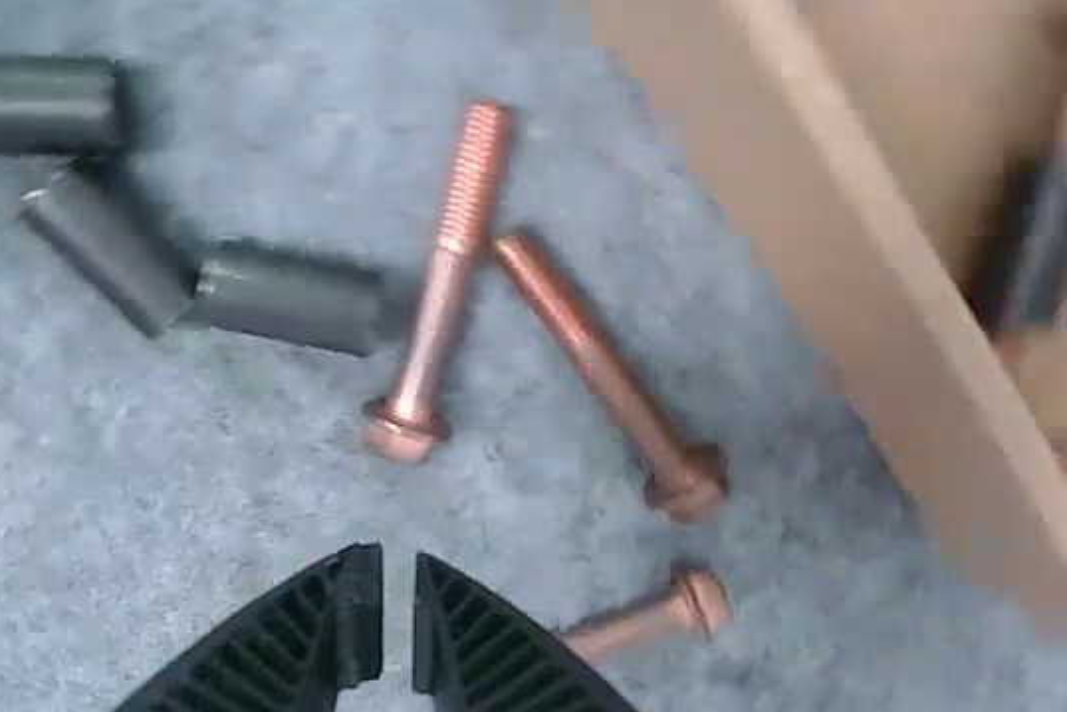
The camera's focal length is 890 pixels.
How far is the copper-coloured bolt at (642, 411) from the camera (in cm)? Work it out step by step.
True size ≈ 7.2 cm
Edge pixels: (535, 237), (707, 515)
Size in the image = √((707 - 535)² + (515 - 237)²) = 327 px
Distance from the camera = focal length · true size / size in the image = 890 · 7.2 / 327 = 19.6 cm
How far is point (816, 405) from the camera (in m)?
0.208
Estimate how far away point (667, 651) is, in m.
0.227
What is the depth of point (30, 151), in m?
0.167
